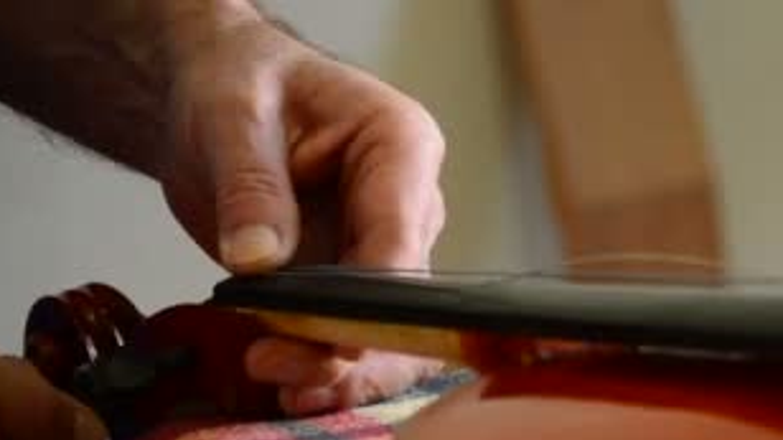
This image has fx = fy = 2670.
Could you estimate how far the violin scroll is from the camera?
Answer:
~78.4 centimeters.
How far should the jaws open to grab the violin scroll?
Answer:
~3.8 centimeters.
